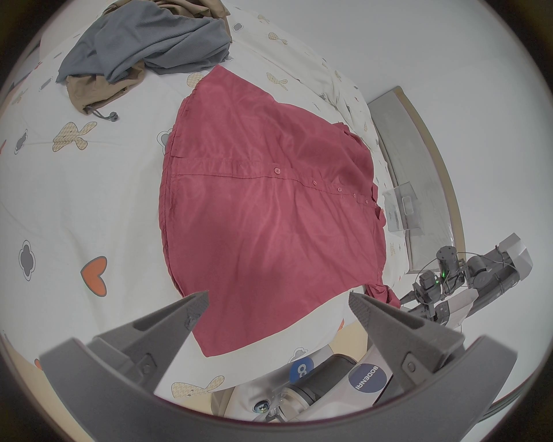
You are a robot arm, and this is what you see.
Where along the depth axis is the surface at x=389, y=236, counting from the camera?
approximately 61.1 cm

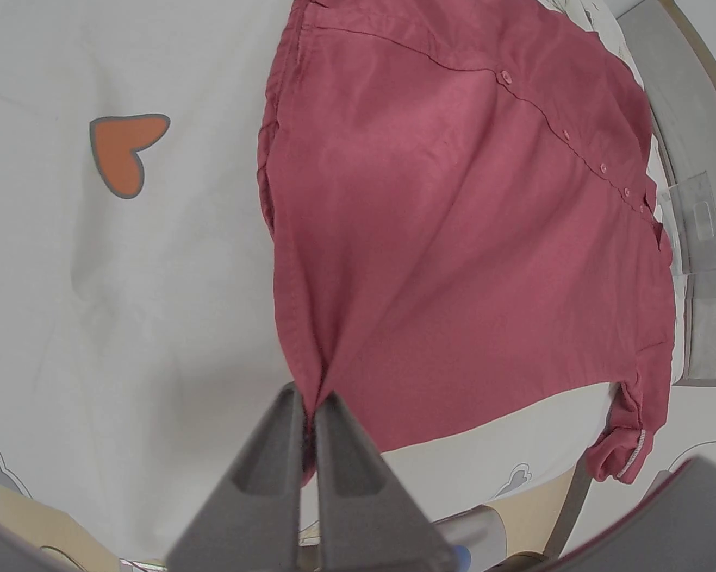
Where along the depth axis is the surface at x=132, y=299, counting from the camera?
approximately 8.6 cm

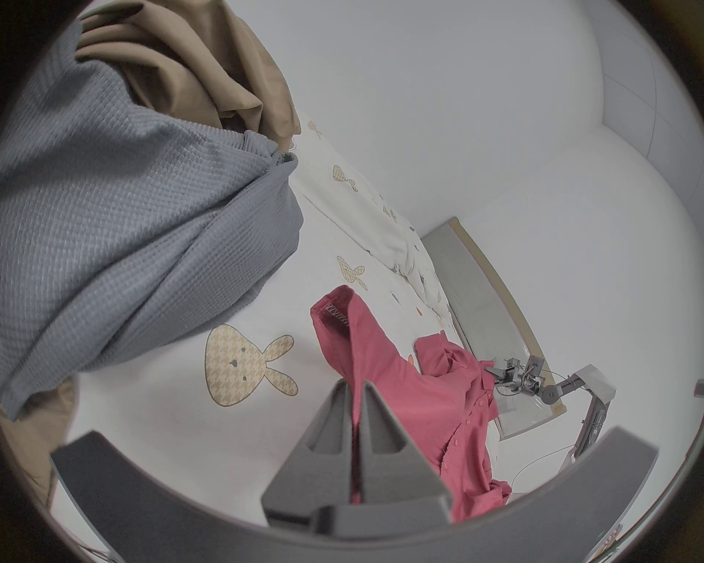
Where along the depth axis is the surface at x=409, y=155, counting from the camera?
approximately 81.8 cm

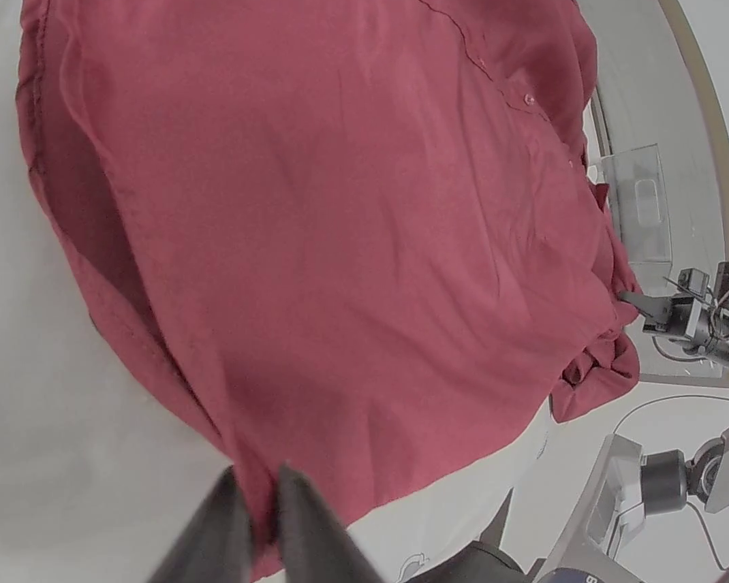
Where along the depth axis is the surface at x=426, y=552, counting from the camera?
approximately 20.7 cm

